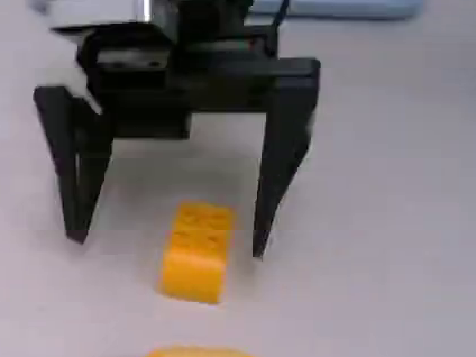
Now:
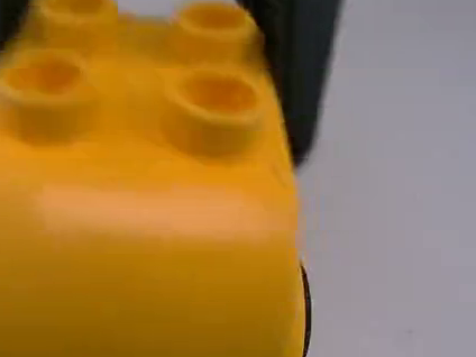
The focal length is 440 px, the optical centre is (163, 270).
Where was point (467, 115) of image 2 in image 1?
[411, 253]
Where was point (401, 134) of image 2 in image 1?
[362, 269]
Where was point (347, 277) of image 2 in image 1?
out of view
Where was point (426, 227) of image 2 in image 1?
[368, 346]
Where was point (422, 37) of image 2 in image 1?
[389, 178]
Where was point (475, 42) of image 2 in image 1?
[427, 183]
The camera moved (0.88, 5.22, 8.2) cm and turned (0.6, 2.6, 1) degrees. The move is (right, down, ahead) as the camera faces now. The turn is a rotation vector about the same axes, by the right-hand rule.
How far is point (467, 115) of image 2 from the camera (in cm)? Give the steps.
In image 1: (411, 253)
Lens distortion: small
With the camera's turn undone = (411, 253) rotated by (-0.6, -2.6, -1) degrees = (385, 254)
Disparity in y = 254 − 115 = 139 px
Pixels from centre = 254 − 270 = -16 px
Depth = (focal length × move down − pixels from centre × move ahead) ÷ disparity = (440 × 5.22 − (-16) × 8.2) ÷ 139 = (2296.8 − (-131.2)) ÷ 139 = 2428 ÷ 139 = 17.5 cm
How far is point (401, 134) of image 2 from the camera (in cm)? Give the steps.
In image 1: (362, 269)
Lens distortion: small
With the camera's turn undone = (362, 269) rotated by (-0.6, -2.6, -1) degrees = (338, 270)
Disparity in y = 270 − 134 = 136 px
Pixels from centre = 270 − 270 = 0 px
Depth = (focal length × move down − pixels from centre × move ahead) ÷ disparity = (440 × 5.22 − 0 × 8.2) ÷ 136 = (2296.8 − 0) ÷ 136 = 2296.8 ÷ 136 = 16.9 cm
